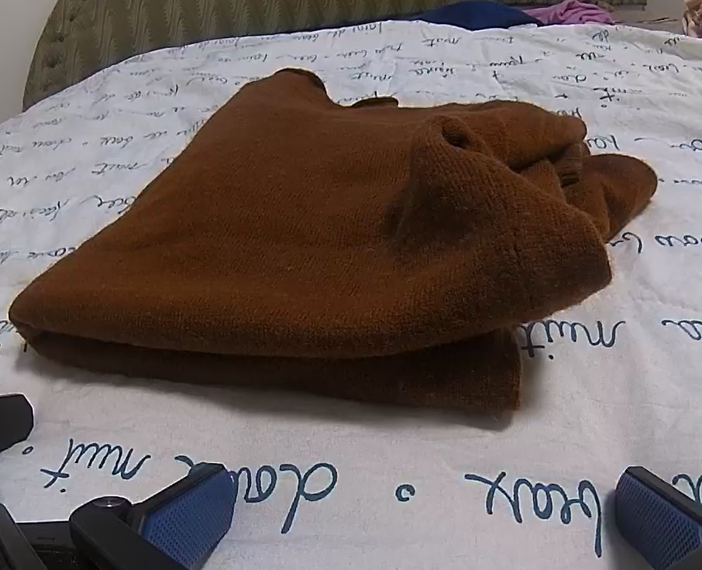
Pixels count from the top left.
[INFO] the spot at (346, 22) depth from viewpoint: 132.3 cm
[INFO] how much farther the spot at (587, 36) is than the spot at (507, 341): 50.2 cm
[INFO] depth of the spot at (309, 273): 18.0 cm
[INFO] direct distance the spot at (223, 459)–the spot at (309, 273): 6.3 cm
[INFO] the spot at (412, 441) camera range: 14.8 cm
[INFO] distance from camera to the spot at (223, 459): 15.1 cm
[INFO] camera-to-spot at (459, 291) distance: 13.7 cm
